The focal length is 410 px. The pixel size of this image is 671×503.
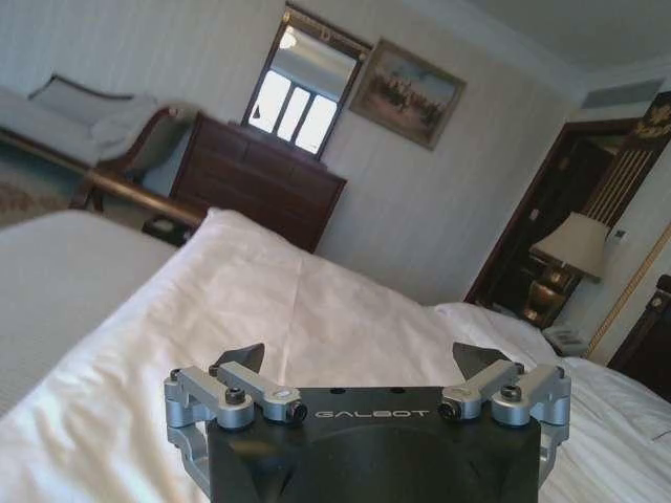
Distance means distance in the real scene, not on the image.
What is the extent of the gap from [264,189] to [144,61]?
4.598 feet

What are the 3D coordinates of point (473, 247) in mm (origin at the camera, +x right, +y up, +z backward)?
(1246, 91, -3796)

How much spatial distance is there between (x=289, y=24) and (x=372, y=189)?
143.9 cm

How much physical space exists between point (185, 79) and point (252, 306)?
9.567ft

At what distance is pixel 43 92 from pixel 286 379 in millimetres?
3496

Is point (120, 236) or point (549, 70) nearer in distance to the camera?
point (120, 236)

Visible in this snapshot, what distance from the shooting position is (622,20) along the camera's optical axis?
254.2 cm

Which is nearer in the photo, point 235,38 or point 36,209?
point 36,209

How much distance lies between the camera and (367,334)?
1.111 metres

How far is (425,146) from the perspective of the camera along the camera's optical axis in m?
3.515

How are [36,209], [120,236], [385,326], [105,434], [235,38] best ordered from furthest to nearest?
[235,38], [36,209], [120,236], [385,326], [105,434]

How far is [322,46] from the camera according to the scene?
3.214m

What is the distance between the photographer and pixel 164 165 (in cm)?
334.3

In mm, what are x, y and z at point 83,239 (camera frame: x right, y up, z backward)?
(-798, 58, -1287)

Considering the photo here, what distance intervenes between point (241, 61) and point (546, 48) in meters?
2.448

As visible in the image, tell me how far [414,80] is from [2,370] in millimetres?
3346

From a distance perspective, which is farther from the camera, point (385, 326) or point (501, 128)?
point (501, 128)

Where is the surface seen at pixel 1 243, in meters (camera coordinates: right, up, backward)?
(-0.875, 0.037, -1.066)

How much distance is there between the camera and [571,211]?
336.0 centimetres

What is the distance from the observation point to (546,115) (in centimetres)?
353.5

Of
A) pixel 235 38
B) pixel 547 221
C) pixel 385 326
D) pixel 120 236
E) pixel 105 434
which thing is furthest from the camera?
pixel 547 221

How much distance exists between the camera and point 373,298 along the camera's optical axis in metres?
1.454

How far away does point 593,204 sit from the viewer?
2798 mm
